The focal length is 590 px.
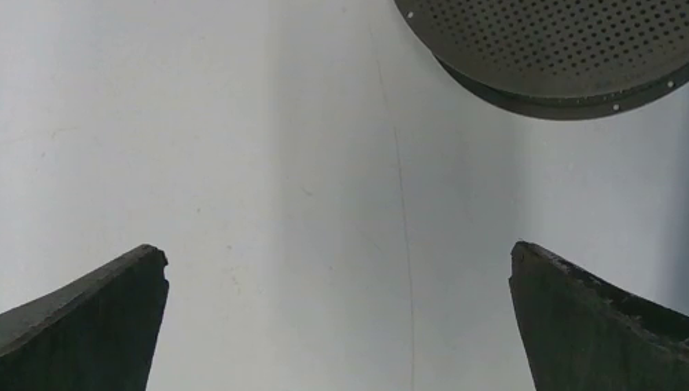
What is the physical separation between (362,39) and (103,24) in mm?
231

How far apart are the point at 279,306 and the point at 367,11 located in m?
0.208

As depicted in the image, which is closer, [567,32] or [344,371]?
[567,32]

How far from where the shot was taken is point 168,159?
1.475 ft

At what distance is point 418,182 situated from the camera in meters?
0.376

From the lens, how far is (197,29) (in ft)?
1.472

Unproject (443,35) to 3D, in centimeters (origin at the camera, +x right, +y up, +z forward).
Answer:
(5.1, 8.3, 30.8)

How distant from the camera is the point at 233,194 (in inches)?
16.76

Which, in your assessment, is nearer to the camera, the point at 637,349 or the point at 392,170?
the point at 637,349

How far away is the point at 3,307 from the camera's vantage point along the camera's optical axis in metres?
0.503

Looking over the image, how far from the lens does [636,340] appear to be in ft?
0.289

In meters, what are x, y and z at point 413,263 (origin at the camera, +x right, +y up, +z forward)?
(0.043, -0.043, 0.374)

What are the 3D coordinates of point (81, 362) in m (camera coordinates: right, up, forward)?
(-0.045, -0.029, 0.100)

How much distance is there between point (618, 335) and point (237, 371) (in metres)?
0.357

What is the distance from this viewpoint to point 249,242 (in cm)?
41.8

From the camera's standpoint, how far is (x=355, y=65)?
39.8 cm

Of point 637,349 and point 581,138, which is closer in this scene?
point 637,349

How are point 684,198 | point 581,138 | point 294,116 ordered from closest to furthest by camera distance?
1. point 684,198
2. point 581,138
3. point 294,116

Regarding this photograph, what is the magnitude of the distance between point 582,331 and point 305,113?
0.320 m

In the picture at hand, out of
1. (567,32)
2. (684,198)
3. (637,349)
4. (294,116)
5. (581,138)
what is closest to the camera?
(637,349)

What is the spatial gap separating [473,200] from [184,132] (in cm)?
22.2

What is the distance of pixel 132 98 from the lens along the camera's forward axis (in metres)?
0.467

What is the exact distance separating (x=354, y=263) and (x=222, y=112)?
5.93 inches
